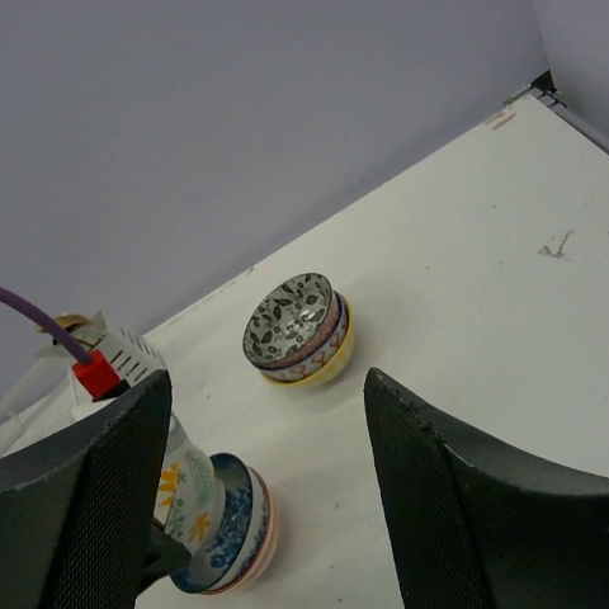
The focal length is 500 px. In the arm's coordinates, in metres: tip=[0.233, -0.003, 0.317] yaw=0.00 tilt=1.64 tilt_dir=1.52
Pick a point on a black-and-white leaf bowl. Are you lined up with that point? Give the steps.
Black-and-white leaf bowl: pixel (288, 317)
Going straight down, the gripper lands at: (544, 604)
Offset right in the picture ≈ -0.154 m
Offset up in the picture ≈ 0.304 m
Picture right, in the arm's axes = (cos(yaw), sin(yaw)) = (cos(0.00), sin(0.00)) = (1.000, 0.000)
Picture up, in the arm's axes = (-sin(yaw), cos(yaw)) = (0.000, 1.000)
Move = offset right × picture right + offset up × picture up = -0.154 × (1.000, 0.000) + 0.304 × (0.000, 1.000) = (-0.154, 0.304) m
Goal = tip + move = (0.233, -0.003) + (-0.154, 0.304) = (0.079, 0.301) m
Length of the move = √((-0.154)² + 0.304²) = 0.341 m
Lined up (within 0.02 m)? 0.341 ≥ 0.02, so no
